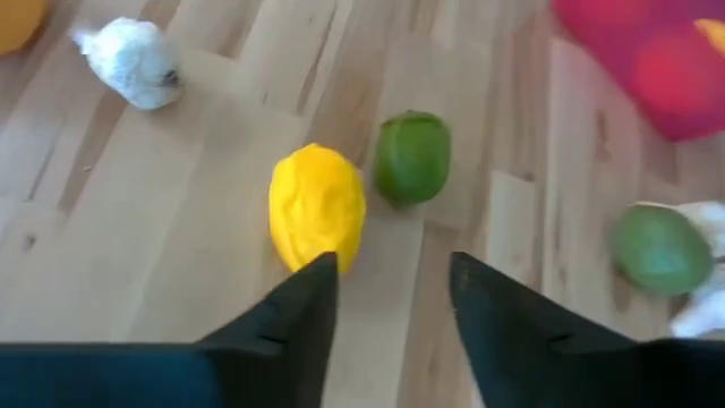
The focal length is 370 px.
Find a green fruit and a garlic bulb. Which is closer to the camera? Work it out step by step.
Green fruit: pixel (663, 255), depth ≈ 22.8 cm
Garlic bulb: pixel (129, 51), depth ≈ 16.7 cm
Comparison: 16.7 < 22.8
Answer: garlic bulb
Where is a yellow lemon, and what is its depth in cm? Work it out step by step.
Position in the image: (315, 186)
Edges: (268, 207), (365, 209)
Size in pixels = sqrt((365 - 268)^2 + (209 - 207)^2) = 97 px
Actual size ≈ 4.5 cm
Distance = focal length * actual size / size in pixels = 370 * 4.5 / 97 = 17.2 cm
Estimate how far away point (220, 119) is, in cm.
20.7
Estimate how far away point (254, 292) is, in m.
0.19
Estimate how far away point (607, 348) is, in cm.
5.0
